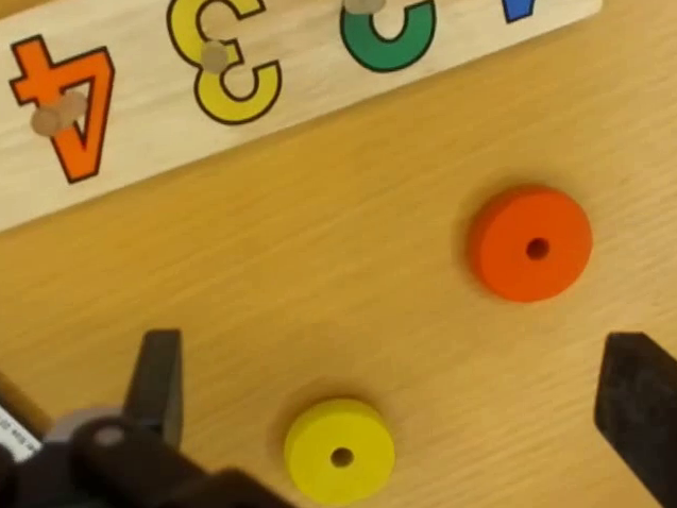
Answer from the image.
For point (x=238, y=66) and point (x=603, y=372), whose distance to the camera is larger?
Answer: Point (x=238, y=66).
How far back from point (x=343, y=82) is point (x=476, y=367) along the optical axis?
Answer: About 4.9 centimetres.
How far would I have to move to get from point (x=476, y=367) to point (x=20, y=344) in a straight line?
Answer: About 15.0 centimetres.
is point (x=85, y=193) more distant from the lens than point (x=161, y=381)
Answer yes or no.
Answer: Yes.
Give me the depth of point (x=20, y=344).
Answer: About 23.8 centimetres.
